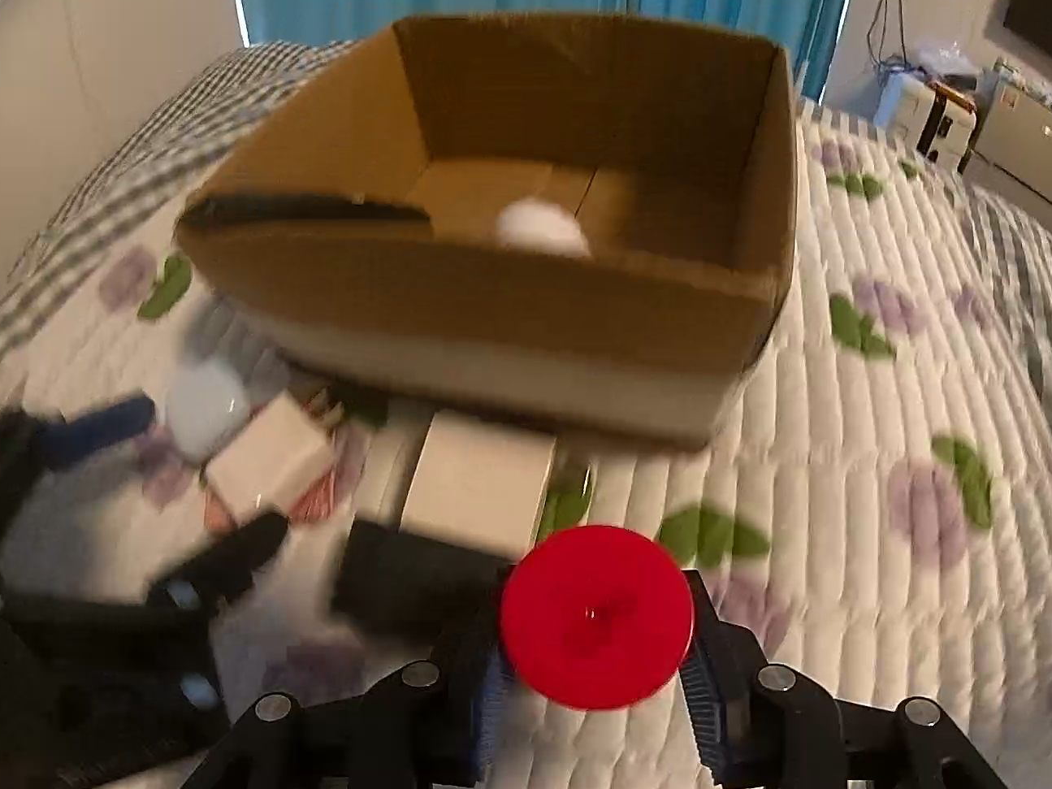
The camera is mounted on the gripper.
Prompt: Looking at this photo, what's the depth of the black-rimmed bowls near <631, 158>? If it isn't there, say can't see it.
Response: can't see it

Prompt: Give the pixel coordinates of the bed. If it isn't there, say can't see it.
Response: <884, 556>

